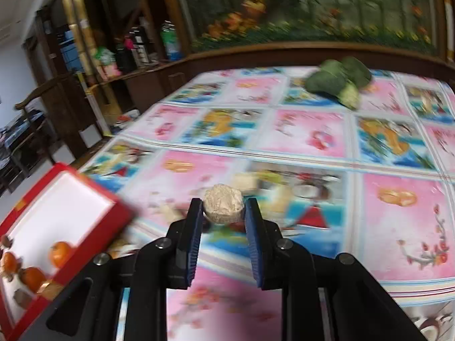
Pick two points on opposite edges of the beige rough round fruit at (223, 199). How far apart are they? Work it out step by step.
Physical span ≈ 2.6 cm
Endpoints: (223, 184), (223, 225)
Apparent span = 225 − 184 = 41 px
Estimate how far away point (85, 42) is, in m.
1.59
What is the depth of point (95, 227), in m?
0.18
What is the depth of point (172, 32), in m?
1.27
